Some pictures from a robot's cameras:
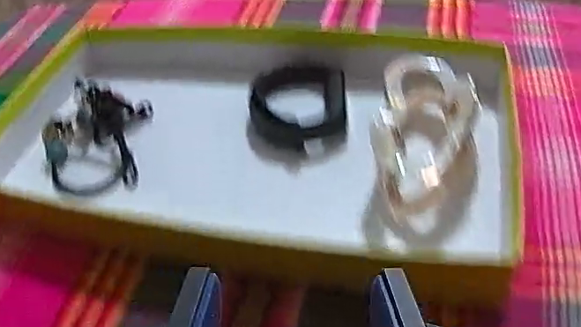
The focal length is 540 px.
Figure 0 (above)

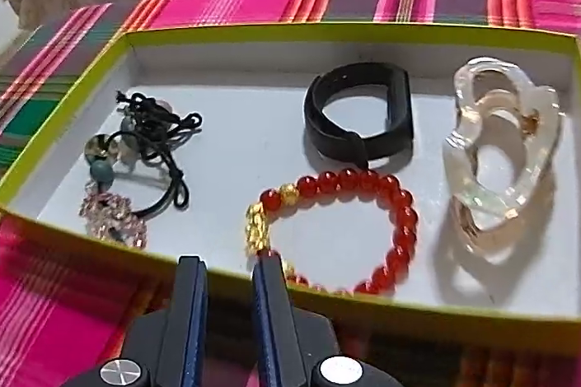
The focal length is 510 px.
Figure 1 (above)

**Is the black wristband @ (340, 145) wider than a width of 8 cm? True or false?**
False

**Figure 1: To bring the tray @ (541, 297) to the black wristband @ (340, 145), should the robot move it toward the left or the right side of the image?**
Left

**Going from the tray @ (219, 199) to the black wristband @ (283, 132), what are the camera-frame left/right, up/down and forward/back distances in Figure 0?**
3.1 cm to the right, 3.3 cm up, 1.3 cm forward

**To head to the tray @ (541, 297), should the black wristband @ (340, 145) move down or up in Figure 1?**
Down

